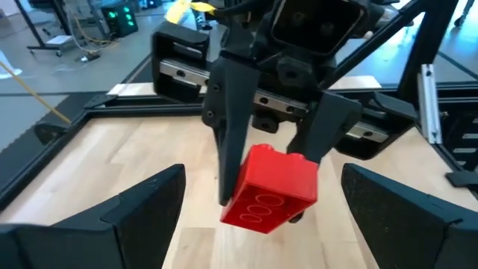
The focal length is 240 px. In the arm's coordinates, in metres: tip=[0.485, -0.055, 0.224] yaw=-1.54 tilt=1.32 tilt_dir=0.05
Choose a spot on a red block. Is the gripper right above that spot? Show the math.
Red block: at (272, 190)
Going straight down, the gripper lands at: (263, 178)
Error right in the image ≈ 0.004 m
Error up in the image ≈ -0.008 m
Image right, in the arm's axes = (cos(yaw), sin(yaw)) = (cos(-1.54), sin(-1.54)) = (0.031, -1.000)
Image up, in the arm's axes = (-sin(yaw), cos(yaw)) = (1.000, 0.031)
Move = error right × image right + error up × image up = 0.004 × (0.031, -1.000) + (-0.008) × (1.000, 0.031) = (-0.008, -0.004) m
Target = tip + move = (0.485, -0.055) + (-0.008, -0.004) = (0.477, -0.059) m
Length of the move = √((-0.008)² + (-0.004)²) = 0.009 m
Lined up (within 0.02 m)? 0.009 < 0.02, so yes
